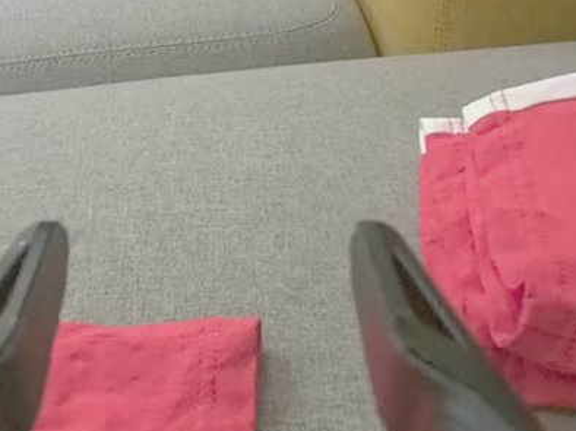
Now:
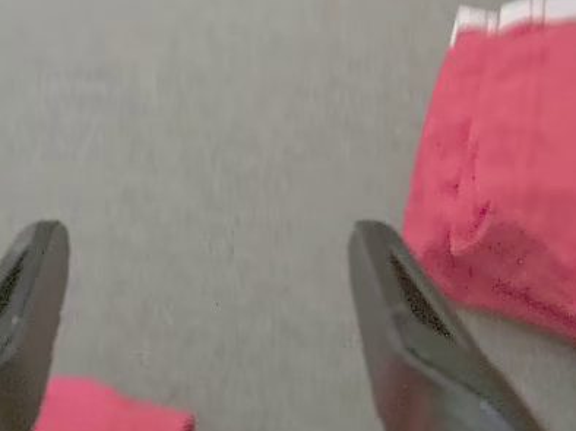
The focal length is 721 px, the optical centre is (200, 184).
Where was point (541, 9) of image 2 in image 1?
[503, 103]
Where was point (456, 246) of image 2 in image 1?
[500, 338]
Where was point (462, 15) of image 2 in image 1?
[425, 125]
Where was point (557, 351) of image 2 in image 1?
out of view
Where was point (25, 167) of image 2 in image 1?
hidden
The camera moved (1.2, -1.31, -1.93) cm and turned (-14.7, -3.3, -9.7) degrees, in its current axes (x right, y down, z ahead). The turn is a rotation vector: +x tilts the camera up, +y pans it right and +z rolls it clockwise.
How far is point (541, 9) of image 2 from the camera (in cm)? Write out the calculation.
Same point in image 1: (503, 103)
Lens distortion: small
Corrected for the turn = (503, 103) rotated by (14.7, 3.3, 9.7) degrees = (599, -36)
Parallax in x = 599 - 541 = 58 px
Pixels from centre = 599 - 200 = 399 px
Depth = (focal length * move right - pixels from centre * move ahead) / parallax = (721 * 1.2 - 399 * (-1.93)) / 58 = (865.2 - (-770.07)) / 58 = 1635.27 / 58 = 28.2 cm
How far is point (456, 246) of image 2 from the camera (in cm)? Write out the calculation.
Same point in image 1: (500, 338)
Lens distortion: small
Corrected for the turn = (500, 338) rotated by (14.7, 3.3, 9.7) degrees = (525, 204)
Parallax in x = 525 - 456 = 69 px
Pixels from centre = 525 - 200 = 325 px
Depth = (focal length * move right - pixels from centre * move ahead) / parallax = (721 * 1.2 - 325 * (-1.93)) / 69 = (865.2 - (-627.25)) / 69 = 1492.45 / 69 = 21.6 cm
